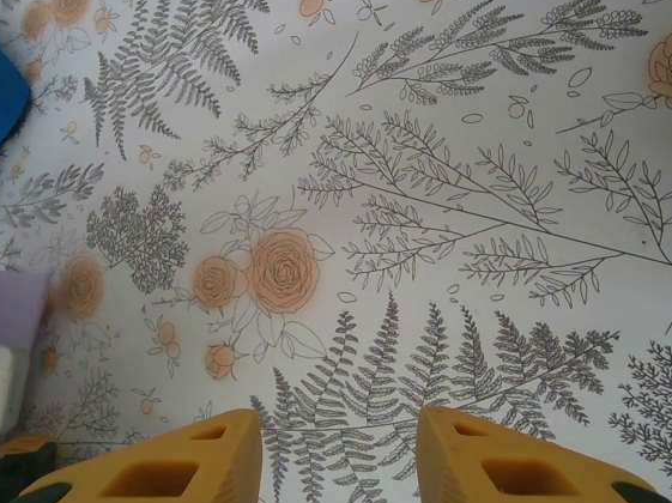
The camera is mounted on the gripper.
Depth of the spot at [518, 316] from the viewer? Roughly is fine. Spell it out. seven inches
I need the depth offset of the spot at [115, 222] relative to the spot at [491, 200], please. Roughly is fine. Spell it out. four inches
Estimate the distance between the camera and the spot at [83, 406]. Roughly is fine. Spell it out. eleven inches
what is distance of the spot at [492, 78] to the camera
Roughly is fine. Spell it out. seven inches
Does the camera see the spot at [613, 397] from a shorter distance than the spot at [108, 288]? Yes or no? yes
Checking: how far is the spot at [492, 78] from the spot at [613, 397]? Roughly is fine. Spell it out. five inches
